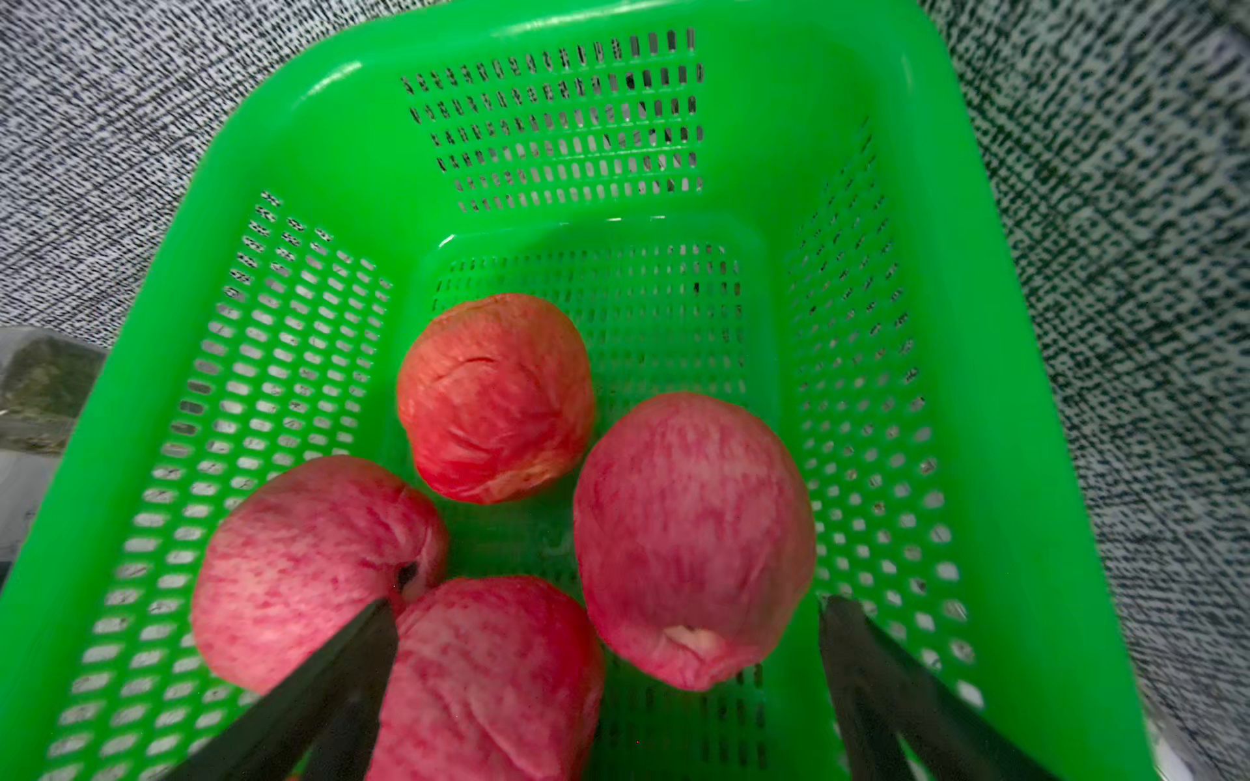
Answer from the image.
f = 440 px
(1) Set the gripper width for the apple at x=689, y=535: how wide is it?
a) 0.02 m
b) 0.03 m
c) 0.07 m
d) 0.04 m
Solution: c
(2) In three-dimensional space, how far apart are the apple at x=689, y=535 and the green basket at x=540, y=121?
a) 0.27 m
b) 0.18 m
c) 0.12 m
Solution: b
